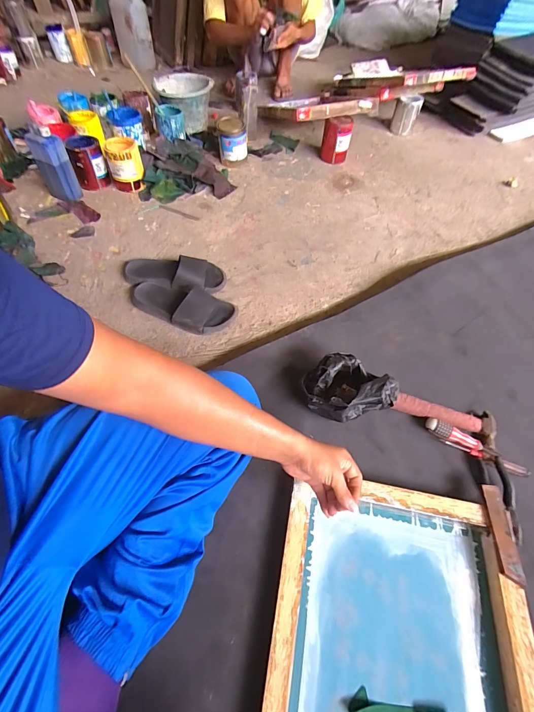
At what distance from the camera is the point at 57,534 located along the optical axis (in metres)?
0.419

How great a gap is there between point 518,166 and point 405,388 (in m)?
1.216

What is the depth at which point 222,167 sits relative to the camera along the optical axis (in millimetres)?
1219

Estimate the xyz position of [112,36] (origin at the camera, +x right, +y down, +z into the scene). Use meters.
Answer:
(-0.676, -1.399, 1.468)

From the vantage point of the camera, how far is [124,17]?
1355mm

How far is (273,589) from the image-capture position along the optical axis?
1.777 ft

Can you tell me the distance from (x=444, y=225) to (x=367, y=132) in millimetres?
630

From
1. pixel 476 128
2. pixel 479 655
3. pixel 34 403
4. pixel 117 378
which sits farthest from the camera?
pixel 476 128

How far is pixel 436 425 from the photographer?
2.243ft

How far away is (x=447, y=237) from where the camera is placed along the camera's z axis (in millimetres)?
1104

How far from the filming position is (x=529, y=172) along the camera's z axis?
1.311 m

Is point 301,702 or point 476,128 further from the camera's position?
point 476,128

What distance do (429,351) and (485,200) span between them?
79.8cm

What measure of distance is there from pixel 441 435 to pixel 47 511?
26.96 inches

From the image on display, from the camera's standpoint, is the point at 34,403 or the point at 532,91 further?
the point at 532,91

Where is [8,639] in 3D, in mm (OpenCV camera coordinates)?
(-286, 314, 371)

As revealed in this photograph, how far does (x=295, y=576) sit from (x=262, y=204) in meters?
1.078

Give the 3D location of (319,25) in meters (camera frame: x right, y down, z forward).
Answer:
(0.253, -1.594, 1.614)

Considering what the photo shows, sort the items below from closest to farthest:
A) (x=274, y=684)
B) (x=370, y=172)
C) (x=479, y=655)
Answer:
1. (x=274, y=684)
2. (x=479, y=655)
3. (x=370, y=172)

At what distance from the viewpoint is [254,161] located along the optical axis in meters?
1.278

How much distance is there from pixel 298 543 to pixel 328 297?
0.637 meters

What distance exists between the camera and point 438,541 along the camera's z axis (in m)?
0.584

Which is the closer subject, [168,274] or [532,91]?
[168,274]
